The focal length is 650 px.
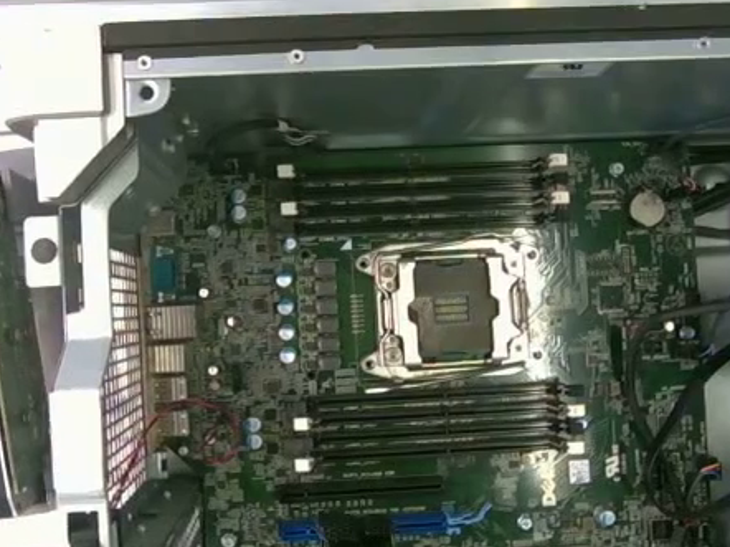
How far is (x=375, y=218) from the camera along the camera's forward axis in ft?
1.191

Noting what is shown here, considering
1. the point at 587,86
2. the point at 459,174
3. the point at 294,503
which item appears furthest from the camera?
the point at 459,174

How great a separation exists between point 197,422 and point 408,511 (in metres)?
0.126

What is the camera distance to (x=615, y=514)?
0.368 meters

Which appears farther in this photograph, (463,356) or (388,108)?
(463,356)

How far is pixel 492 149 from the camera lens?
0.370 metres

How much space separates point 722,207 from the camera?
39.6 cm

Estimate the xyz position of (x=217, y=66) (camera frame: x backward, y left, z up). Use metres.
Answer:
(-0.213, 0.049, 0.068)

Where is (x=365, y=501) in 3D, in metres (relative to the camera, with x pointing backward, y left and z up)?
(-0.354, 0.000, -0.125)

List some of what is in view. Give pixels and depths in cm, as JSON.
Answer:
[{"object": "green motherboard", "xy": [623, 306], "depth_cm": 37.6}]

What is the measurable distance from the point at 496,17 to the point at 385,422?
21.6 centimetres

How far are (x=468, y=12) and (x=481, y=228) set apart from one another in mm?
160

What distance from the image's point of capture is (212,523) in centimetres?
34.7

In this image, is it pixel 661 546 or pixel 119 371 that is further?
pixel 661 546

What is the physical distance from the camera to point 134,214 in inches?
10.50

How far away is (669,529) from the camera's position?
0.371 metres

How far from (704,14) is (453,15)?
0.288 ft

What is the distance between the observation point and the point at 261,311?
1.158 feet
